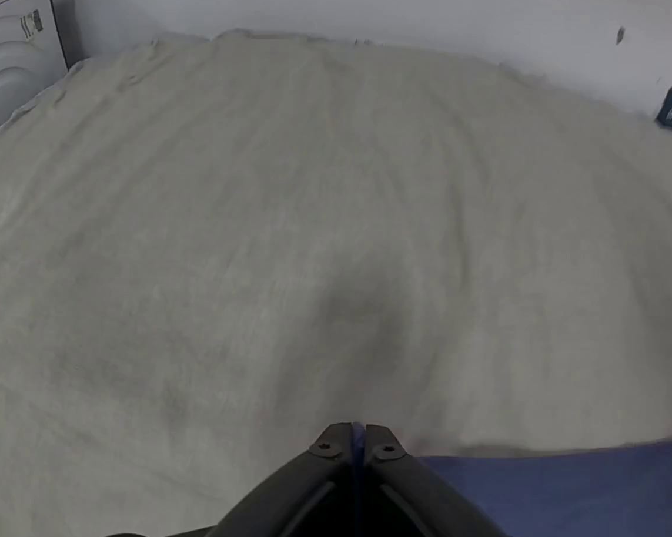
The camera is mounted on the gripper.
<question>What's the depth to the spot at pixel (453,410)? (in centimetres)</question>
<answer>15.2 centimetres</answer>
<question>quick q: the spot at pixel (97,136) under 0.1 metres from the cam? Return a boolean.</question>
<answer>false</answer>
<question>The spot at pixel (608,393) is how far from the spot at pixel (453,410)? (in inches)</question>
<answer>4.3 inches</answer>
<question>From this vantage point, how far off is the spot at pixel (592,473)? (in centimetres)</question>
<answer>12.5 centimetres</answer>
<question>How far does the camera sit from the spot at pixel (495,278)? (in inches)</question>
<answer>8.0 inches</answer>
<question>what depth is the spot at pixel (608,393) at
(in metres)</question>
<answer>0.152 metres</answer>
